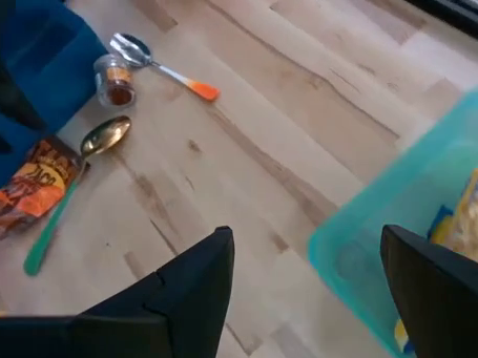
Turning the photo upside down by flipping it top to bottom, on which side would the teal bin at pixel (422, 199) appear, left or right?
right
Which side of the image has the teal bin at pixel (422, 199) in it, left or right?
right
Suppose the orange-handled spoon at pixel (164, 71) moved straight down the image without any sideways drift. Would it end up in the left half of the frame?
yes
